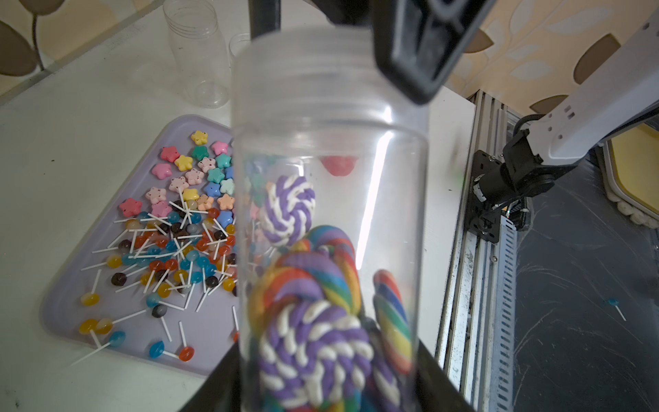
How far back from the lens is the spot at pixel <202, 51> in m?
0.317m
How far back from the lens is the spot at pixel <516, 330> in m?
0.384m
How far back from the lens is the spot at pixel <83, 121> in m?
0.338m
